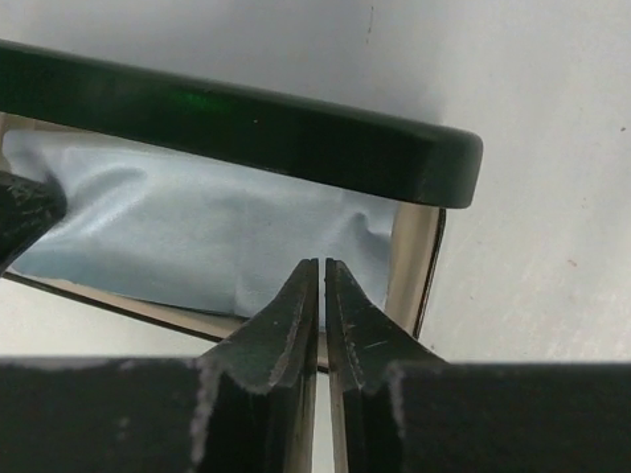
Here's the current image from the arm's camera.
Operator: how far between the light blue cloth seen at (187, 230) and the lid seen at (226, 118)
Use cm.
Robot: 9.1 centimeters
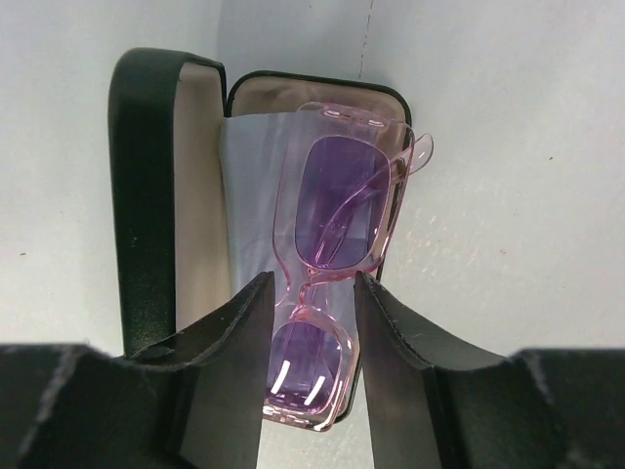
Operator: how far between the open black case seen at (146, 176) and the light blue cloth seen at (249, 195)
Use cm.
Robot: 6.4 centimeters
